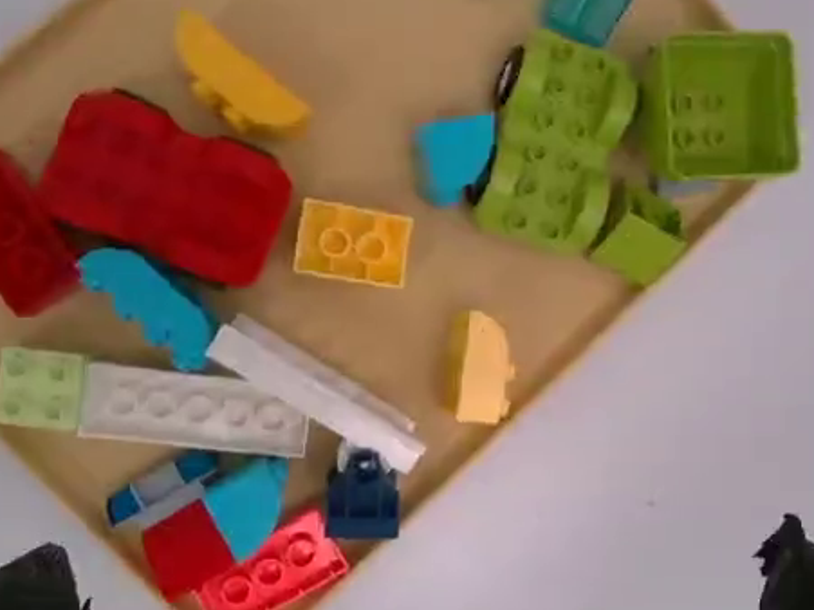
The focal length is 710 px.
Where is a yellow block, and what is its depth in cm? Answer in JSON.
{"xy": [233, 83], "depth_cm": 28.6}
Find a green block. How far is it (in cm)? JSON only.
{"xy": [40, 381], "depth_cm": 28.8}
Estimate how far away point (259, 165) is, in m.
0.295
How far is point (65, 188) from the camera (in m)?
0.281
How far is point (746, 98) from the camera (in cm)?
32.6
